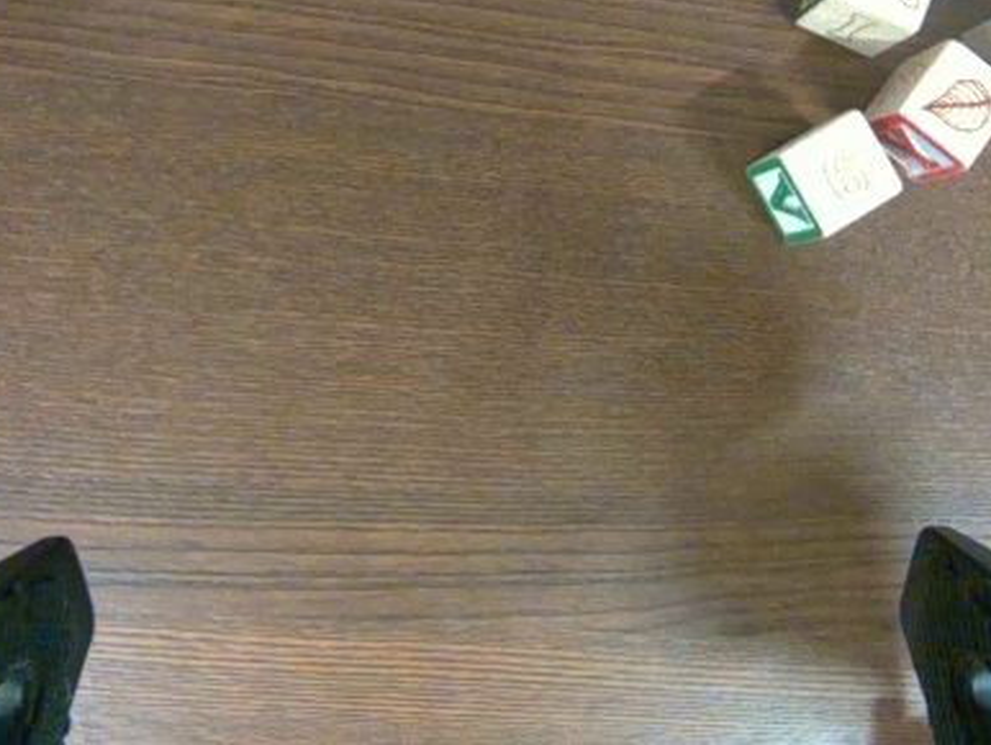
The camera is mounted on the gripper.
The green-faced cube seen at column 827, row 178 lies ahead of the gripper tips, along the gripper axis, by 0.174m.
To line the gripper up with the green-faced cube seen at column 827, row 178, it needs to move 0.100m to the right.
